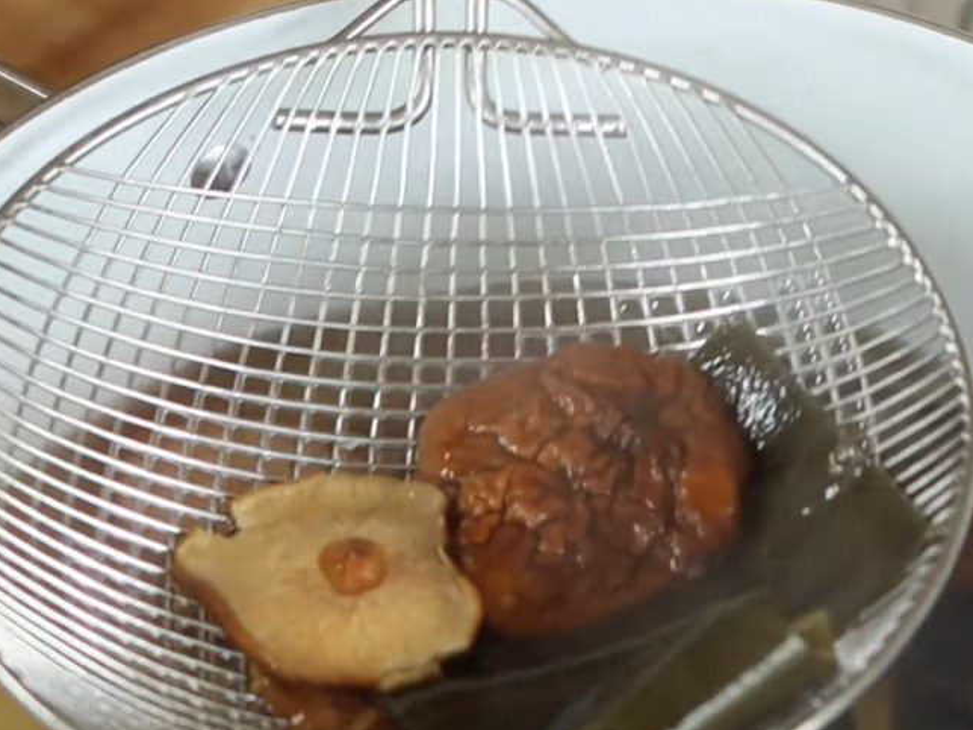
Prompt: What would you say the width of the dried shiitake mushroom at pixel [586, 480] is?
Response: 52 mm wide.

Prompt: What's the distance from my viewpoint to the dried shiitake mushroom at pixel [586, 480]?
Response: I'd say 414 mm.

